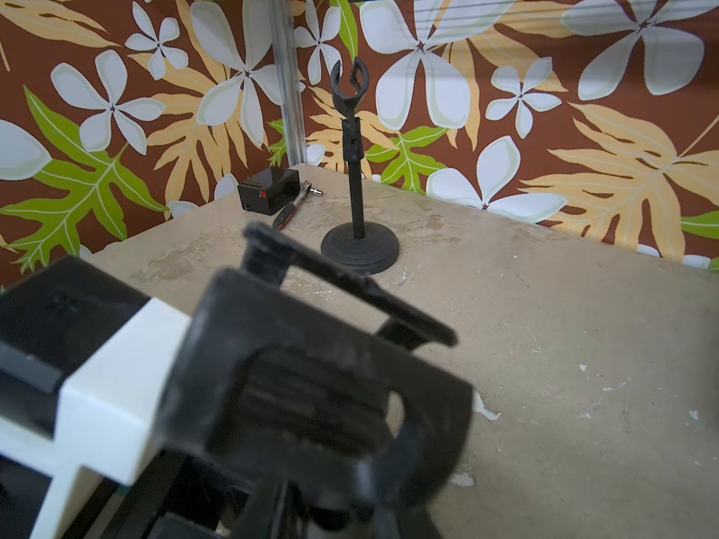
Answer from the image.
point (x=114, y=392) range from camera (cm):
5.9
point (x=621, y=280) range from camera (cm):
39.2
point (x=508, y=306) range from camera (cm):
35.8
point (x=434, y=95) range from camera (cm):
53.5
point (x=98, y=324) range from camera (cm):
6.6
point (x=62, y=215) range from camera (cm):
44.3
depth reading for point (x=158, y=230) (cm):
50.5
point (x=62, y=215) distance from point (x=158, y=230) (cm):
13.9
